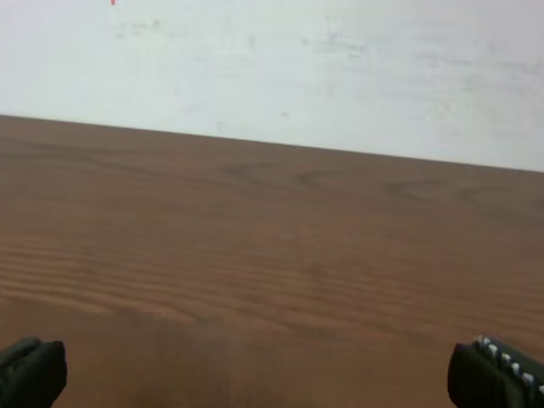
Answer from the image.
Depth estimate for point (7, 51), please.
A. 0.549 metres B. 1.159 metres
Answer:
A
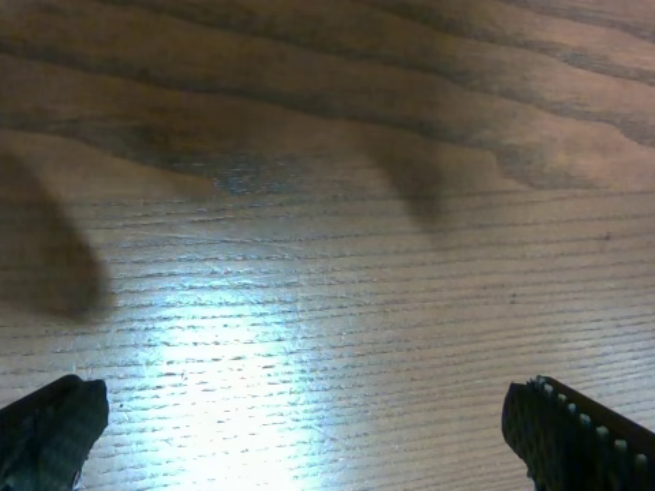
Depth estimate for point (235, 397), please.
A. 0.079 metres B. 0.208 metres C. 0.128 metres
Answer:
C
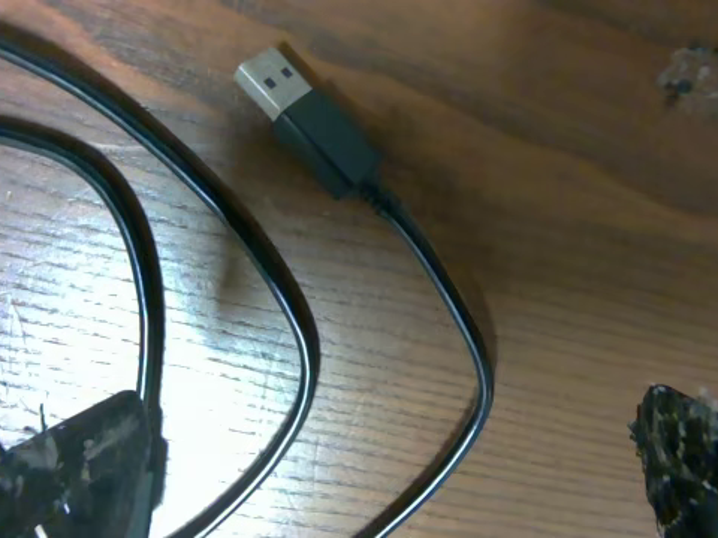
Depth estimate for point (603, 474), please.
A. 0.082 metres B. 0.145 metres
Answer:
B
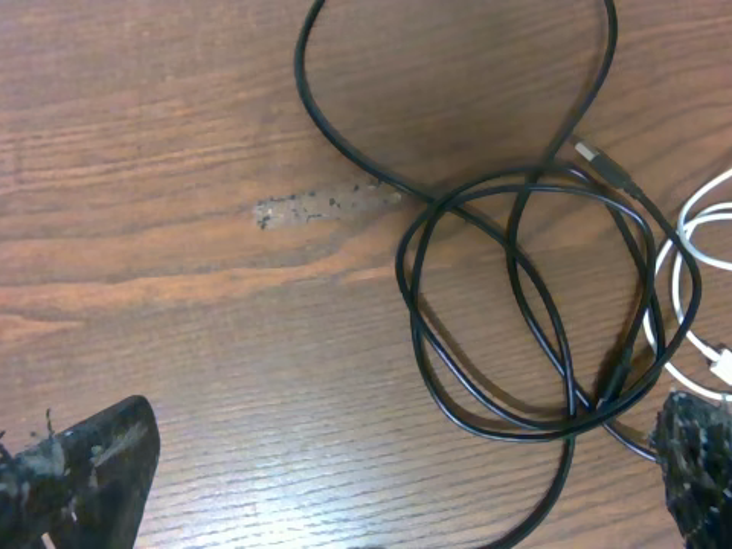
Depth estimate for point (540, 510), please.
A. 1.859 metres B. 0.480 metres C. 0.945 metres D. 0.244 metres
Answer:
D
